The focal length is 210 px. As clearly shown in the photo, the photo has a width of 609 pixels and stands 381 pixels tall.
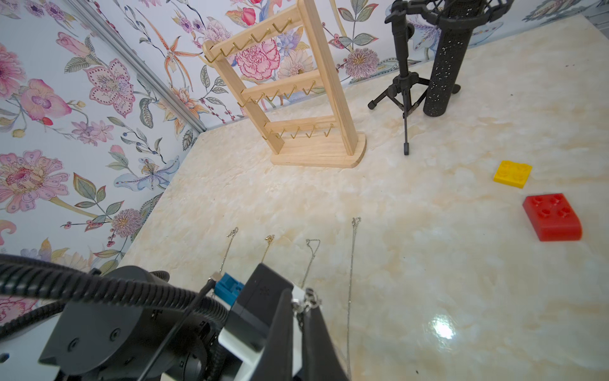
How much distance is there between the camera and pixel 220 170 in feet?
2.261

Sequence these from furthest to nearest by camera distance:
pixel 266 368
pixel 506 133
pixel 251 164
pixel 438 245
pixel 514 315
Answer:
pixel 251 164, pixel 506 133, pixel 438 245, pixel 514 315, pixel 266 368

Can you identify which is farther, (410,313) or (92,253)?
(92,253)

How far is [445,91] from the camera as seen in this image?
370 millimetres

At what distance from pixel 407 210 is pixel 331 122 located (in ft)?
0.653

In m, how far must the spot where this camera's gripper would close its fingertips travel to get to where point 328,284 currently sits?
0.266

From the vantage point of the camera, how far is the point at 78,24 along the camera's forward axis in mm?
654

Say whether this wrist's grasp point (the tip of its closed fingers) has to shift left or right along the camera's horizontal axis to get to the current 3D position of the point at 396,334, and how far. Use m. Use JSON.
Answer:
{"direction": "right", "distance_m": 0.124}

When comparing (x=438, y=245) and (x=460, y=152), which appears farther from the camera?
(x=460, y=152)

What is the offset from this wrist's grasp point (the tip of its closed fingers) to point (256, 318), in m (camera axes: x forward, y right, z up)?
(0.013, -0.022, -0.014)

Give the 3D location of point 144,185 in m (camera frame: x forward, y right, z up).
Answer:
(0.788, -0.565, -0.009)

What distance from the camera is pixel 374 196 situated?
0.383m

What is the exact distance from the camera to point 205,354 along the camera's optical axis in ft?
0.516

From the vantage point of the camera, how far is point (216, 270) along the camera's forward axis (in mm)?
460

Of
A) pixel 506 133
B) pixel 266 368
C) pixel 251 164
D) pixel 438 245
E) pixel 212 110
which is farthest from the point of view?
pixel 212 110

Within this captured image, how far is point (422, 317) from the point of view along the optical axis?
0.864ft

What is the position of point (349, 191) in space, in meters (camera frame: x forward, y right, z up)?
(0.414, 0.102, -0.016)

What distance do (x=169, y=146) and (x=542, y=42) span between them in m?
1.098

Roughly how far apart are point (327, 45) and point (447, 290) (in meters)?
0.351

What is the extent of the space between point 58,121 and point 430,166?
95.4cm

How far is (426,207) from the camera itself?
13.06 inches

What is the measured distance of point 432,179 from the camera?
35.1cm

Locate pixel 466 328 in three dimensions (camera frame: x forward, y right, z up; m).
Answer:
(0.241, 0.191, -0.154)

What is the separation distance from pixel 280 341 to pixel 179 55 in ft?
2.894

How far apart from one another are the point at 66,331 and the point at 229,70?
42.1 cm

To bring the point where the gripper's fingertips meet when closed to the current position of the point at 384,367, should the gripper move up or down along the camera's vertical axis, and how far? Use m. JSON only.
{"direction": "down", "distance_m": 0.155}

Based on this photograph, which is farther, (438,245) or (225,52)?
(225,52)
